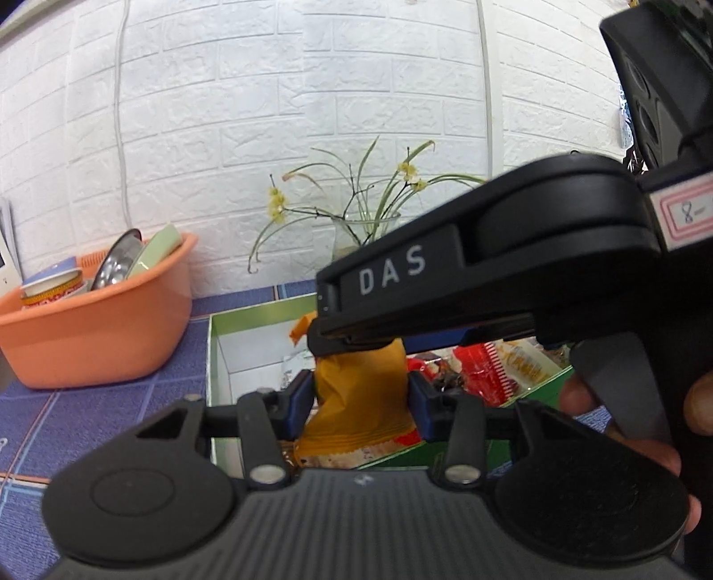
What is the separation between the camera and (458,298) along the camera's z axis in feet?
0.204

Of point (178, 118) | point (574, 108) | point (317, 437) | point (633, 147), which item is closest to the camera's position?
point (317, 437)

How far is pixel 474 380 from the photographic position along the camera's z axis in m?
0.203

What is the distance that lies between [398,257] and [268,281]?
50.9 centimetres

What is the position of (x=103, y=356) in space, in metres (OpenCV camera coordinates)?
(-0.274, 0.062, 0.259)

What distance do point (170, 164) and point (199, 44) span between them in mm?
208

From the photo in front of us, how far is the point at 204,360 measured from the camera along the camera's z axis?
1.111ft

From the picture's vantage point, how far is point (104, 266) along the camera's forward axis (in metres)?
0.258

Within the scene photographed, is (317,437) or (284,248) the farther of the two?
(284,248)

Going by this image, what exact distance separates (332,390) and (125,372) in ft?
0.952

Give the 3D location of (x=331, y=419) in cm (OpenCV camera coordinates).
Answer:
(-1.5, 4.9, 12.7)

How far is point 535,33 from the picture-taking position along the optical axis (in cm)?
49.2

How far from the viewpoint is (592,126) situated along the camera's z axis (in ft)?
2.026

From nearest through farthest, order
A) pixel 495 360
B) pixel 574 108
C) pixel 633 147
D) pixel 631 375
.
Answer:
pixel 631 375 < pixel 495 360 < pixel 633 147 < pixel 574 108

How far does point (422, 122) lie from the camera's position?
1.705ft

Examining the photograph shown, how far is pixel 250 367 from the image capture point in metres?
0.320

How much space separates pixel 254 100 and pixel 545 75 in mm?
611

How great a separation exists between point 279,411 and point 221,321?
0.722ft

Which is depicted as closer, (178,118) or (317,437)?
(317,437)

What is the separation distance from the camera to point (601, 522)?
0.037 metres

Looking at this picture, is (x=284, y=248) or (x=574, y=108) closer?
(x=284, y=248)

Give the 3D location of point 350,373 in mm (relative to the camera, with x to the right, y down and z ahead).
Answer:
(-7, 31, 132)

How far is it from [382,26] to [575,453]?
0.624 metres
